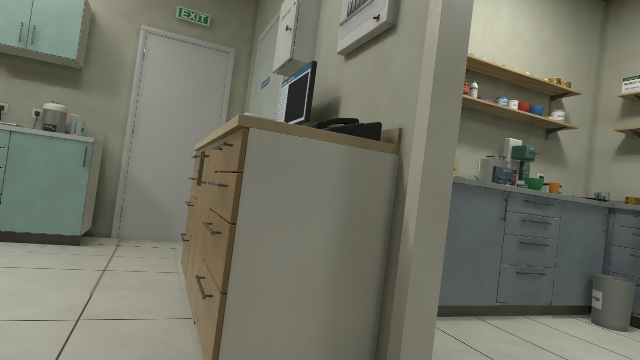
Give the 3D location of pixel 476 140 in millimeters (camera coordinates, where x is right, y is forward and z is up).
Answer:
(1272, 3108, 321)

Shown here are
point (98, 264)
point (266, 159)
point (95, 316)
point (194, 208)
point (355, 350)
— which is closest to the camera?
point (266, 159)

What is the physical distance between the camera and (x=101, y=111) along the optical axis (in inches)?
139.95

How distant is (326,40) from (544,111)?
2364 mm

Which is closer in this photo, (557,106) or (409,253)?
(409,253)

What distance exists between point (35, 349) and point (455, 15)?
6.023 feet

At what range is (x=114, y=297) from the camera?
2.004 meters

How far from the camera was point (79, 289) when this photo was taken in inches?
81.07

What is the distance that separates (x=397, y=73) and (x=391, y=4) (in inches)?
10.88

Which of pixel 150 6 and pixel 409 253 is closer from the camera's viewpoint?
pixel 409 253

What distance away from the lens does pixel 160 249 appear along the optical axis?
338.0 centimetres

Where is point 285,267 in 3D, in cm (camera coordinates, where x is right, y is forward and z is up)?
(-10.5, 116.4, -26.6)

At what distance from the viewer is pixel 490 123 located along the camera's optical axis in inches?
124.50

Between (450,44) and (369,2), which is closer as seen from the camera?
(450,44)

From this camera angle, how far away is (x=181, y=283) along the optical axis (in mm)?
2416

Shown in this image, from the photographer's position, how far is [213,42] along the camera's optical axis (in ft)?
12.895

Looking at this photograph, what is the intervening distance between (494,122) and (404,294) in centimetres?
247.5

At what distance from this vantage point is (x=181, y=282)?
2.438 metres

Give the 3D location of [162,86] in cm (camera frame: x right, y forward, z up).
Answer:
(-154.4, 374.9, 91.6)

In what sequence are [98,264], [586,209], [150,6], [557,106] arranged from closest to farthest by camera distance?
[98,264]
[586,209]
[557,106]
[150,6]

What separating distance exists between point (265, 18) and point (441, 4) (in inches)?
111.66

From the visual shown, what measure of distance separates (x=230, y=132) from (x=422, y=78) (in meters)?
0.653

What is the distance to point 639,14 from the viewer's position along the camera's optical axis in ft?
11.235
